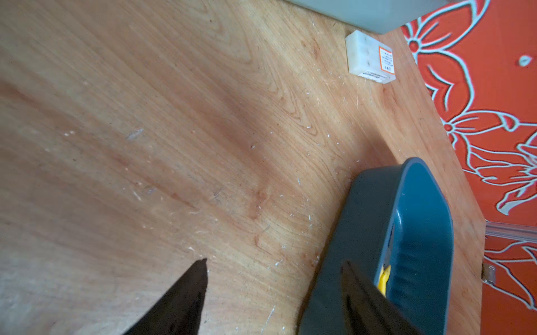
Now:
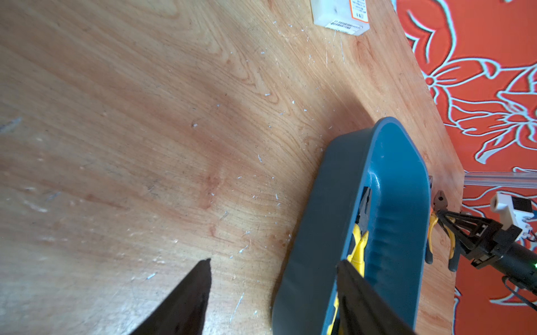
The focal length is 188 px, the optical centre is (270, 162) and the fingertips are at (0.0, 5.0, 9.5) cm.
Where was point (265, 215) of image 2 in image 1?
[299, 233]
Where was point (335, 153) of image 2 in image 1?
[364, 184]
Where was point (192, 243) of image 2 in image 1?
[240, 248]
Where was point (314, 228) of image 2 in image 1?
[343, 252]
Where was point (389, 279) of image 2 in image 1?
[411, 319]
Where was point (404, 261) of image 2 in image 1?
[427, 301]
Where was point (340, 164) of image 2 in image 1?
[370, 195]
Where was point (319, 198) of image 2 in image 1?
[347, 224]
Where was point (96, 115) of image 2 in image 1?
[188, 132]
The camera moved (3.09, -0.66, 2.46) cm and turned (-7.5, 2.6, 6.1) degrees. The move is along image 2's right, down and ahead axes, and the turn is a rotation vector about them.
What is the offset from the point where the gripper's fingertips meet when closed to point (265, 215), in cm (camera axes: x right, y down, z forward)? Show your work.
Same point in image 1: (299, 233)
Lens distortion: small
Without the rotation = (299, 233) rotated by (7.5, -2.6, -6.1) degrees = (295, 203)
Disparity in x = 295 − 265 = 30 px
Pixels from centre = 295 − 270 = 25 px
Depth = (focal length × move right − pixels from centre × move ahead) / disparity = (188 × 3.09 − 25 × 2.46) / 30 = (580.92 − 61.5) / 30 = 519.42 / 30 = 17.3 cm
Right of the camera ≈ -0.5 cm
Down from the camera ≈ 4.6 cm
From the fingertips = (right, down, depth) − fingertips = (-0.5, 4.6, 17.3) − (0.0, 5.0, 9.5) = (-0.5, -0.4, 7.8) cm
If I closed now, would that point be between the fingertips? no
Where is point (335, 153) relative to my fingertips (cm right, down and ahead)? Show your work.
Same point in image 1: (364, 184)
Lens distortion: small
Without the rotation = (364, 184) rotated by (7.5, -2.6, -6.1) degrees = (354, 150)
Disparity in x = 354 − 335 = 19 px
Pixels from centre = 354 − 270 = 84 px
Depth = (focal length × move right − pixels from centre × move ahead) / disparity = (188 × 3.09 − 84 × 2.46) / 19 = (580.92 − 206.64) / 19 = 374.28 / 19 = 19.7 cm
Right of the camera = (x − centre x) × depth / focal length = (335 − 270) × 19.7 / 188 = 6.8 cm
Down from the camera = (y − centre y) × depth / focal length = (153 − 162) × 19.7 / 188 = -0.9 cm
From the fingertips = (right, down, depth) − fingertips = (6.8, -0.9, 19.7) − (0.0, 5.0, 9.5) = (6.8, -5.9, 10.2) cm
If I closed now, would that point be between the fingertips? no
